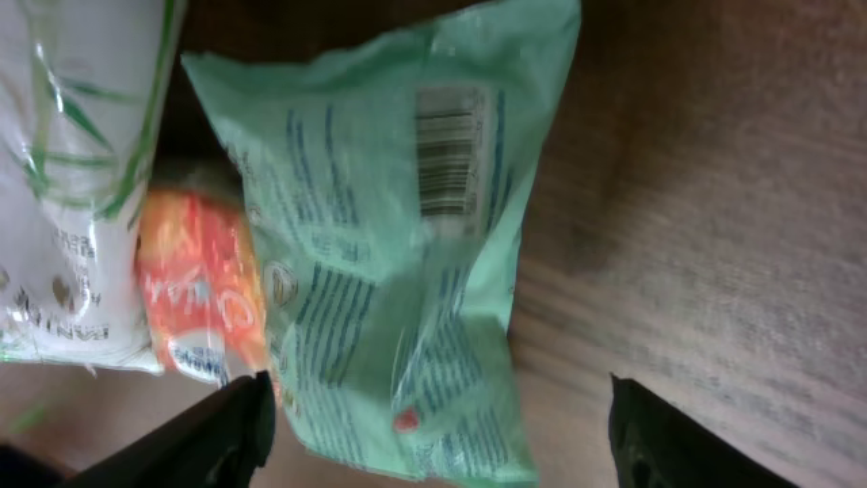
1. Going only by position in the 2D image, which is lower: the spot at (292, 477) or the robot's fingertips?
the spot at (292, 477)
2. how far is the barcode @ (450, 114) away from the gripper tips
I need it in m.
0.060 metres
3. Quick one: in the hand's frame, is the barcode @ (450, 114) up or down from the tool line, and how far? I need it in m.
up 0.059 metres
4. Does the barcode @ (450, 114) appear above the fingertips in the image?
yes
